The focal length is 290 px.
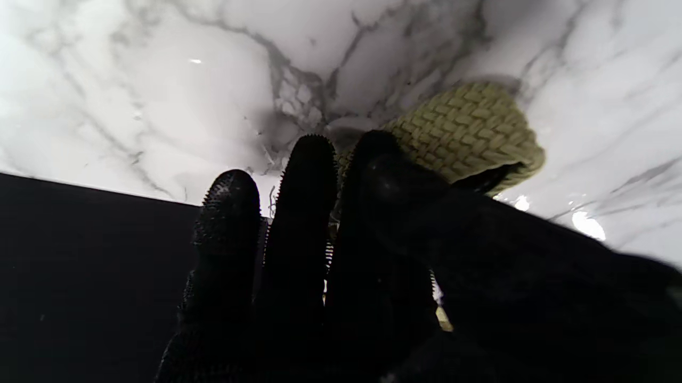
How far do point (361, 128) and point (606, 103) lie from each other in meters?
0.093

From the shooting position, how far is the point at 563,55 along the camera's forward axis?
0.091 meters

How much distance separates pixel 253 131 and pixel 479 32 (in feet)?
0.285

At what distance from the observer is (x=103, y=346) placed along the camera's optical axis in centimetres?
13.8

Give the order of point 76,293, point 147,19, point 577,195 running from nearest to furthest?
point 147,19 → point 76,293 → point 577,195

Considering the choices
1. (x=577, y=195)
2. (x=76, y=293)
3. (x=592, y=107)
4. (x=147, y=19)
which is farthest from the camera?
(x=577, y=195)

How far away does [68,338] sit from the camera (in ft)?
0.436

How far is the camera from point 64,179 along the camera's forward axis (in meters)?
0.152

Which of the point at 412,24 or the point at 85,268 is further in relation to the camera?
the point at 85,268

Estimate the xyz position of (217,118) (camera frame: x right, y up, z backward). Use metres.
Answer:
(-0.046, 0.030, -0.115)

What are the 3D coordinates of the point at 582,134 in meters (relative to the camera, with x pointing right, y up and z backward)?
(0.107, 0.026, -0.124)

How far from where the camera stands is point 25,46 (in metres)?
0.087

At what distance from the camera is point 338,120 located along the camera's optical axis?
0.379ft

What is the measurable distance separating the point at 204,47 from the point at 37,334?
14.9 centimetres

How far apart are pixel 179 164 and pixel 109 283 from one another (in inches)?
2.87

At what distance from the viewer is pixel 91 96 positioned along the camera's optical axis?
104 mm

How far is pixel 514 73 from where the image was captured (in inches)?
3.79

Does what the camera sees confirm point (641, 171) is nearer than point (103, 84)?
No

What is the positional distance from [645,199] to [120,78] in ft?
0.916

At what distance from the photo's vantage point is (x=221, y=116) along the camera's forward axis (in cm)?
11.3

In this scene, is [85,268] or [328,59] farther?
[85,268]

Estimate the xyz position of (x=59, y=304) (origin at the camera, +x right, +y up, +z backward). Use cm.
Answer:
(-13.1, -5.2, -13.6)

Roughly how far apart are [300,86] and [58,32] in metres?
0.072
